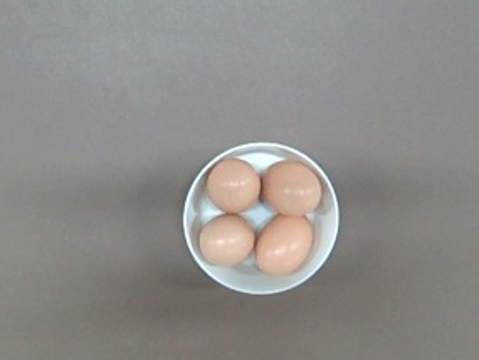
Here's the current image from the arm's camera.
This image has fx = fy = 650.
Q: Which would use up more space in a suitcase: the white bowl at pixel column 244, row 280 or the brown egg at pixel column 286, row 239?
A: The white bowl.
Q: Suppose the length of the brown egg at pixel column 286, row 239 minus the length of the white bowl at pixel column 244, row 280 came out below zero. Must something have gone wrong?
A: No.
